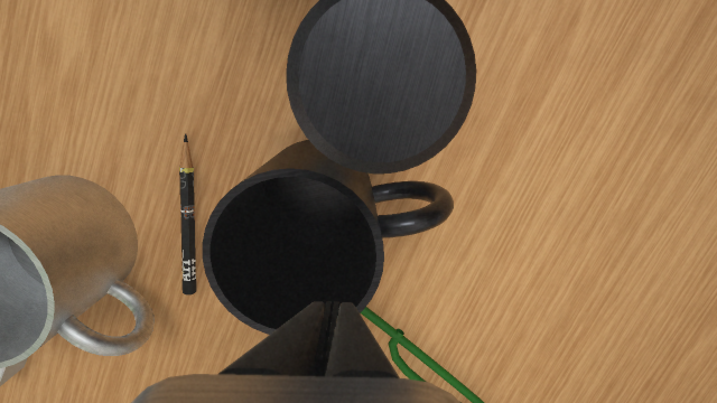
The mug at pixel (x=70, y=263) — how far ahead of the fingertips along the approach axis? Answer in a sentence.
For the fingertips to be even with the mug at pixel (x=70, y=263), the arm must advance 8.2 cm.
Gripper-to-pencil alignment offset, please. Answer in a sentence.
Before approaching the pencil, the arm must first move 9.7 cm left and 0.2 cm up.
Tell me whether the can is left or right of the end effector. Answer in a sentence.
In this image, the can sits on the gripper's right.
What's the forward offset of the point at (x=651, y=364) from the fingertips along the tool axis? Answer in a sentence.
Measured along the approach axis, the fingertips are short of the point at (x=651, y=364) by 15.7 cm.
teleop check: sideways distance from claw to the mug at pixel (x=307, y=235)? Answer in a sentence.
The lateral offset of the mug at pixel (x=307, y=235) from the gripper fingertips is 2.5 cm left.
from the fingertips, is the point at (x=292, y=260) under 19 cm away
Yes
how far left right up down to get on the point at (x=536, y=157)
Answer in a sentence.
For the TCP to aim directly at the point at (x=536, y=157), the required in-plane correction is 11.6 cm right and 4.0 cm up.
